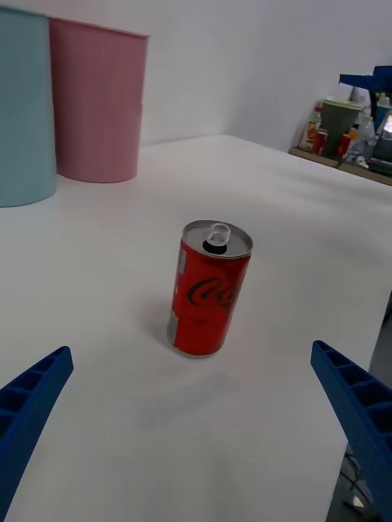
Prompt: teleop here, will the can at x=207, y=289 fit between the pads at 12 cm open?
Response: Yes

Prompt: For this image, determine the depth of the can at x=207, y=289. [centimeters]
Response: 23

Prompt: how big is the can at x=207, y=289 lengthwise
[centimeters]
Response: 11

